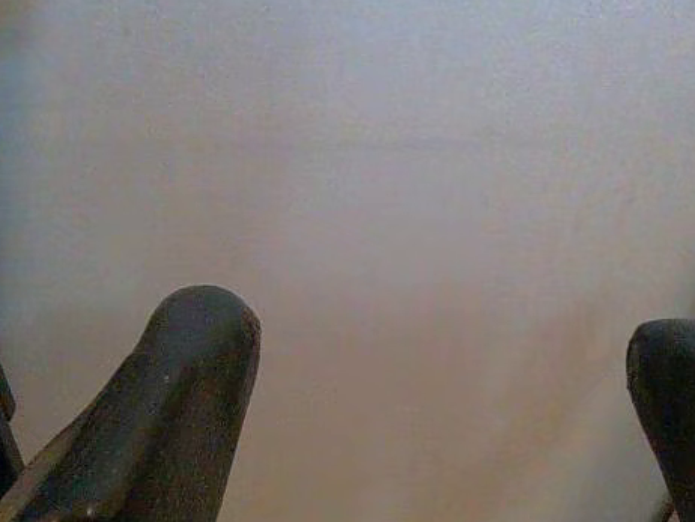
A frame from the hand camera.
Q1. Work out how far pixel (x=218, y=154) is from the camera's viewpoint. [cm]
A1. roughly 42.9 cm

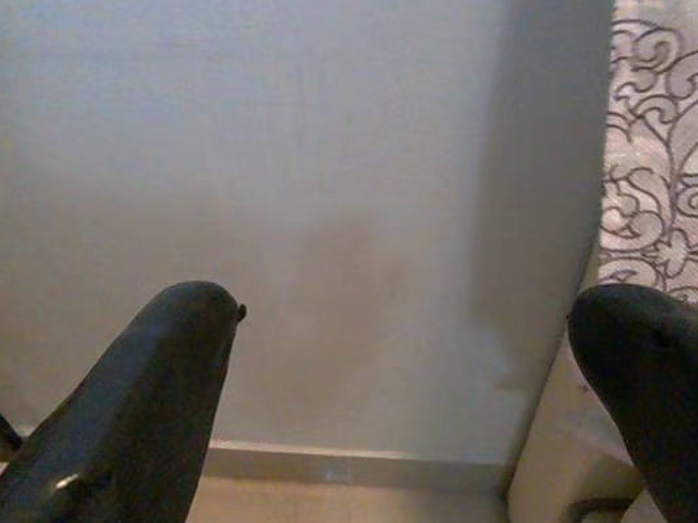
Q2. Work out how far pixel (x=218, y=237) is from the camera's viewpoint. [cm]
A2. roughly 54.9 cm

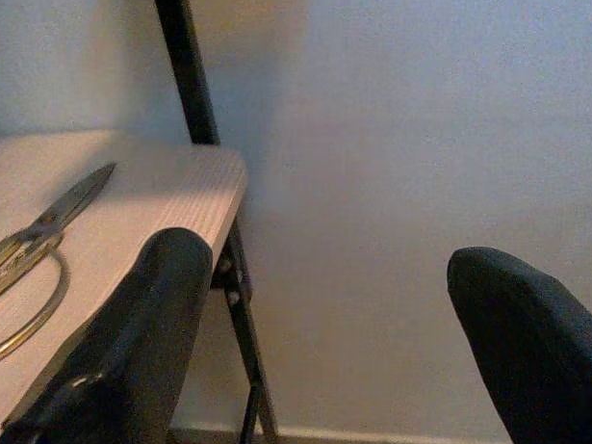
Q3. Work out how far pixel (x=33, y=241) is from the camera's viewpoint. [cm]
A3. roughly 23.1 cm

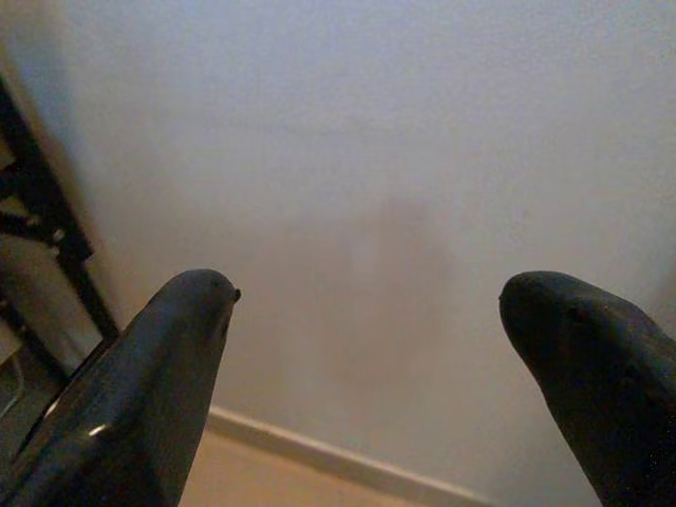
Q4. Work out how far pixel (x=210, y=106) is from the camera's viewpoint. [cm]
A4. roughly 37.8 cm

